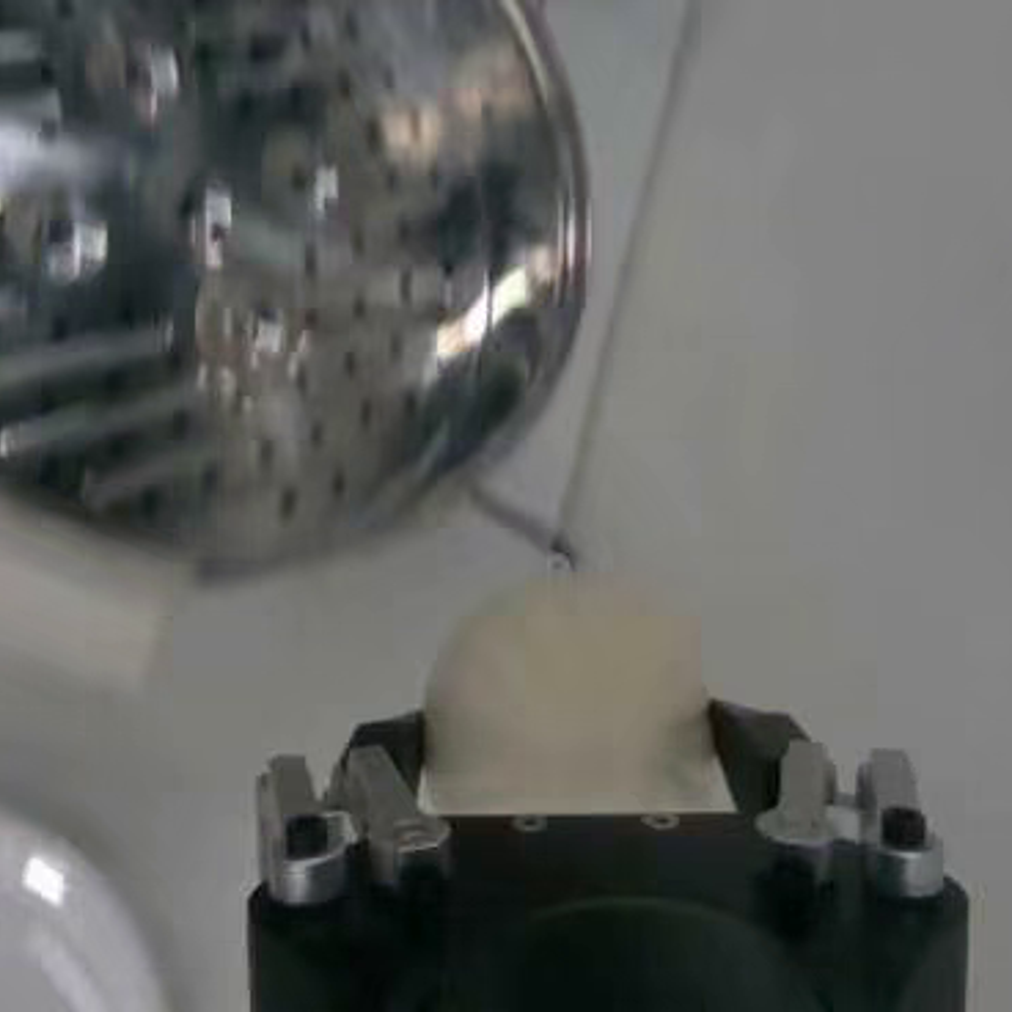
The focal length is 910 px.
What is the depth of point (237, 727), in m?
0.489
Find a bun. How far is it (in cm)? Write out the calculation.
Pixel: (567, 697)
Opposite edges: (425, 697), (705, 691)
Size in pixels = sqrt((705 - 425)**2 + (697 - 691)**2) = 280 px
Actual size ~ 7.1 cm
Depth = focal length * actual size / size in pixels = 910 * 7.1 / 280 = 23.1 cm
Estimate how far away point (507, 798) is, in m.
0.214
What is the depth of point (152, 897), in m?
0.457
